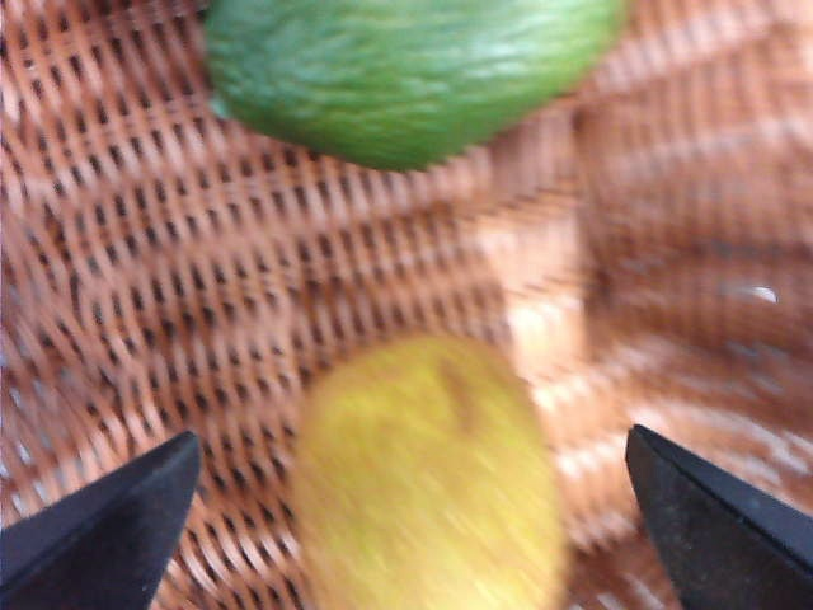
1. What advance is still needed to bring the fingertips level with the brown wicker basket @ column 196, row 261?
about 3.3 cm
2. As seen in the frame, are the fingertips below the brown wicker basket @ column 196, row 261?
yes
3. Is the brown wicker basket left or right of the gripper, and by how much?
5.5 cm left
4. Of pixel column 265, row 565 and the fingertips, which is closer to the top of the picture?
the fingertips
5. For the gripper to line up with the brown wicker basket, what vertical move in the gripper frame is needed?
3.1 cm up
